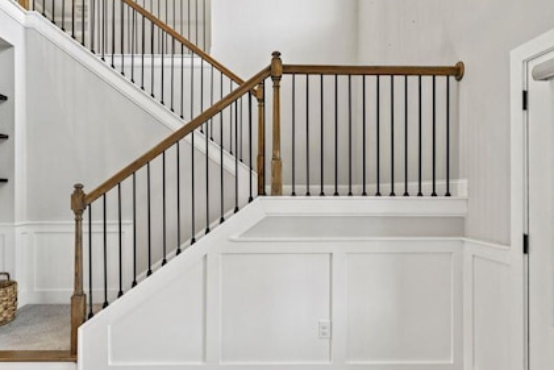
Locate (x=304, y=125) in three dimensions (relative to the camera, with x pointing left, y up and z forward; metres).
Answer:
(-0.31, 0.69, 5.56)

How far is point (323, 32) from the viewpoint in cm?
573

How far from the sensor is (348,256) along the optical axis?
10.4 feet

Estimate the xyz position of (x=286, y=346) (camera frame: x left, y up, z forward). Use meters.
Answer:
(-0.06, -1.08, 3.13)

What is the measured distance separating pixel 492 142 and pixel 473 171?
0.29m

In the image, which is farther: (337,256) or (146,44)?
(146,44)

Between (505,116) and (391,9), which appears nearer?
(505,116)

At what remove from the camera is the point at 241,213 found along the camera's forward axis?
3.09 meters

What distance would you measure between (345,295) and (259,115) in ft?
4.37

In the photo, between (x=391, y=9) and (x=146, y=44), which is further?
(x=146, y=44)

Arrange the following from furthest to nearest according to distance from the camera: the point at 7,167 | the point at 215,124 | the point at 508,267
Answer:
the point at 215,124 → the point at 7,167 → the point at 508,267

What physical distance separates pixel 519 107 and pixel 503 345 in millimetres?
1324

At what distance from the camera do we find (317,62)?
18.9 feet

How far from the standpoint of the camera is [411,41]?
4094 mm

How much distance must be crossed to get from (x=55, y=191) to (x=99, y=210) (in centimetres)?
47

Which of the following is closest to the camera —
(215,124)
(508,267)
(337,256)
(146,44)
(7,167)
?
(508,267)

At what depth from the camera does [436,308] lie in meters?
3.19

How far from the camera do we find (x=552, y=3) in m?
2.29

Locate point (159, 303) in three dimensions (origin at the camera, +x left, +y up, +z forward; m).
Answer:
(0.78, -0.78, 3.05)

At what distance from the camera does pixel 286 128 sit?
559 cm

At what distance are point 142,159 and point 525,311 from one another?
237 centimetres

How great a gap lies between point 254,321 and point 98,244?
7.34ft

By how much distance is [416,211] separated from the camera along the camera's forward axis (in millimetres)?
3166
